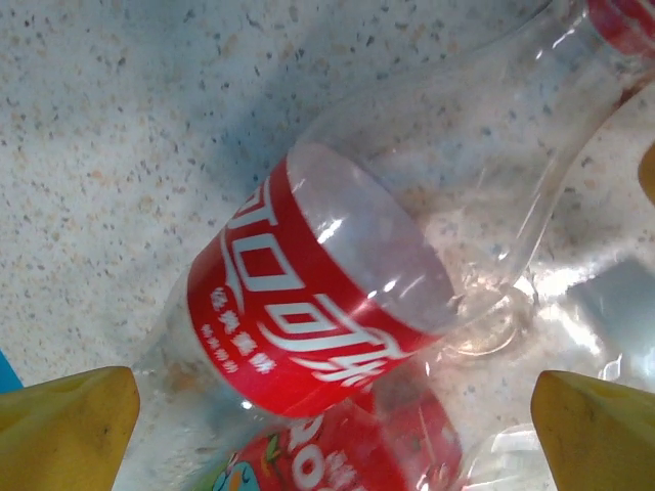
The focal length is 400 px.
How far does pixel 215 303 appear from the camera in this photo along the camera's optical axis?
3.84 inches

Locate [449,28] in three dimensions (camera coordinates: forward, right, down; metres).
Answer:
(0.108, 0.034, -0.059)

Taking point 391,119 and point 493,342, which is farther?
point 493,342

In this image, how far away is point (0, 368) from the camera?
0.730ft

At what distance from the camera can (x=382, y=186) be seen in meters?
0.132

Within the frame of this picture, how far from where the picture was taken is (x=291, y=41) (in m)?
0.118

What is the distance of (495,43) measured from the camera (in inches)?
4.24

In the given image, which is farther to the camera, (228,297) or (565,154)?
(565,154)

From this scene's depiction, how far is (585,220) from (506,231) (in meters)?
0.024

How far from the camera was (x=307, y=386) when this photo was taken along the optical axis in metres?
0.097

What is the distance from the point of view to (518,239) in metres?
0.131

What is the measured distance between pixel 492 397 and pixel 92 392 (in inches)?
5.76

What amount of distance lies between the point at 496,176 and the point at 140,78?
0.120 meters

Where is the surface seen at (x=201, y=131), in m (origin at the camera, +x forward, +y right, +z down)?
(0.136, -0.043, -0.039)

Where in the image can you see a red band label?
[317,318]

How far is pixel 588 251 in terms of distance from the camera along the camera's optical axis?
12.8 centimetres

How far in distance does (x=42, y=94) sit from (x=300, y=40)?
9.8 centimetres

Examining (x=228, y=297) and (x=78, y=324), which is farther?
(x=78, y=324)
